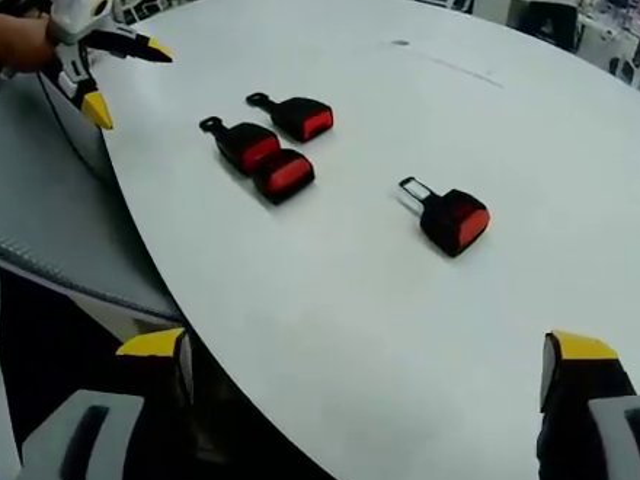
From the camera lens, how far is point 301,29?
680 millimetres

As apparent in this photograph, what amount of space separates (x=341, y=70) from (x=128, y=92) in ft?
1.486

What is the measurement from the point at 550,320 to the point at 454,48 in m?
0.701

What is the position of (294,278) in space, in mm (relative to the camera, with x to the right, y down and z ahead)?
(-21, 31, 249)

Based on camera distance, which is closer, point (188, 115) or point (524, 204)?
point (524, 204)

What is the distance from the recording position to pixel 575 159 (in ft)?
1.120

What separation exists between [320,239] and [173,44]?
829 millimetres

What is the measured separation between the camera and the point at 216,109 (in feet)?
1.388

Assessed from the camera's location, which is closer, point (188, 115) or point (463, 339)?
point (463, 339)

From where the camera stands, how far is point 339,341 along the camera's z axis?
215mm

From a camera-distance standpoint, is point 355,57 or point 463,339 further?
point 355,57

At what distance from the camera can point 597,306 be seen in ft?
0.664

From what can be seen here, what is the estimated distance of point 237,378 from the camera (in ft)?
0.652

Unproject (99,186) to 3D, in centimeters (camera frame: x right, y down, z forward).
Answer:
(-29.8, -6.1, 33.3)

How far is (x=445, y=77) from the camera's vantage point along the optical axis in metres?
0.494

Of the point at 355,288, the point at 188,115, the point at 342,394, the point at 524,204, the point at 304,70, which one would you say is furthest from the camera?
the point at 304,70

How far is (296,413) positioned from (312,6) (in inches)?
45.54

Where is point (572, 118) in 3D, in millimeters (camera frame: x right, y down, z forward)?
(496, -230, 422)

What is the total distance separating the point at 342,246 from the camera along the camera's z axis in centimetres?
26.7

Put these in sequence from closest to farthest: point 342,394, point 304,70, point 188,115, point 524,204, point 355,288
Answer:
point 342,394
point 355,288
point 524,204
point 188,115
point 304,70

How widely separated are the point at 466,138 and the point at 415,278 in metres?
0.238

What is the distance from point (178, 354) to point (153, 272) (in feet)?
0.652

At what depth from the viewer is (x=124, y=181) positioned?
13.06 inches
